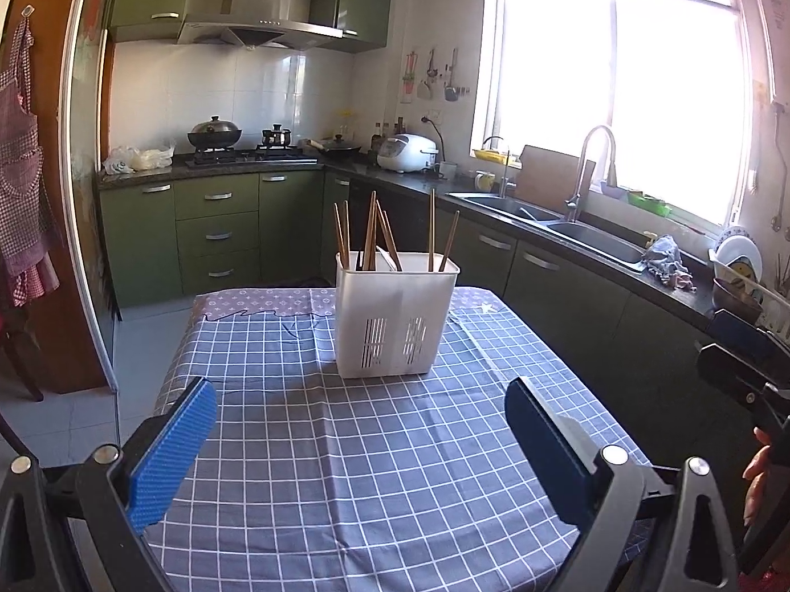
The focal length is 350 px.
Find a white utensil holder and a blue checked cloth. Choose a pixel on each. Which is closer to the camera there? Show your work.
White utensil holder: pixel (390, 315), depth ≈ 41.6 cm
Blue checked cloth: pixel (386, 509), depth ≈ 28.2 cm
Comparison: 28.2 < 41.6
Closer: blue checked cloth
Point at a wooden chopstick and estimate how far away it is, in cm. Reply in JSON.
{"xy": [443, 267], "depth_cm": 44.0}
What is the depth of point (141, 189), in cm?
143.5
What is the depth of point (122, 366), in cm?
133.5
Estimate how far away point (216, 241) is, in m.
1.787
